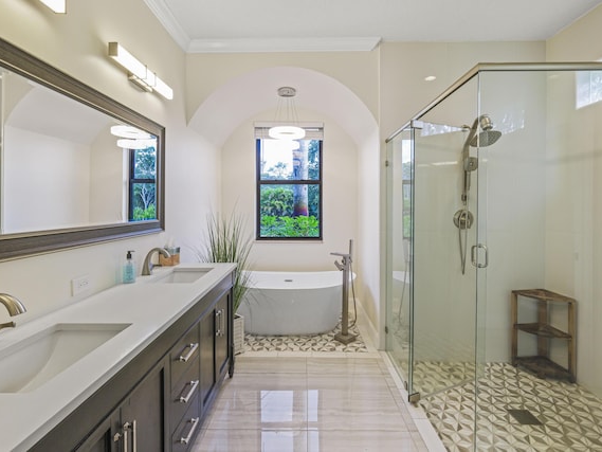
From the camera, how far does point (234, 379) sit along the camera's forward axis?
8.14 feet

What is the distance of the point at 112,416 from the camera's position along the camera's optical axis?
0.94 m

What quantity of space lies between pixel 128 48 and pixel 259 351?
2.51m

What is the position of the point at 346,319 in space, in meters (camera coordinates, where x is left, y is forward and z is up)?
(-0.44, 3.16, -0.90)

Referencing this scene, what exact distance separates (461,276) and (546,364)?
0.90 metres

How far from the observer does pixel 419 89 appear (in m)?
2.91

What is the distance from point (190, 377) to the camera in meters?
1.61

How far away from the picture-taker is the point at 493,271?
2.30 m

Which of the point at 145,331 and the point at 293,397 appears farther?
the point at 293,397

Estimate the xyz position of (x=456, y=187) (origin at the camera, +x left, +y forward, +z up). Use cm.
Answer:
(-111, 232, 27)

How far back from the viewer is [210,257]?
328 cm

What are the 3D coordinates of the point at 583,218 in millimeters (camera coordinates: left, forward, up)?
(-1887, 2176, 50)

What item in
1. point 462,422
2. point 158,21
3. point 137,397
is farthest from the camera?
point 158,21

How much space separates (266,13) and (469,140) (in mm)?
1769

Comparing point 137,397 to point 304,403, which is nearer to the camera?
point 137,397

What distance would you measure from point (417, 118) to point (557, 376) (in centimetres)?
207

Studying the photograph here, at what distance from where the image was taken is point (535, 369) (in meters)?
2.34

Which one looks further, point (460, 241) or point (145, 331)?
point (460, 241)

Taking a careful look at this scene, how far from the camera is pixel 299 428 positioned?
1.96m

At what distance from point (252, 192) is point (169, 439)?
3.09m

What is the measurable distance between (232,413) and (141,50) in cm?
245

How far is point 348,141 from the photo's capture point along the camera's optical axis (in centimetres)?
408

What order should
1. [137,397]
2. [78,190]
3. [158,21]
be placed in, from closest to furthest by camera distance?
[137,397] → [78,190] → [158,21]
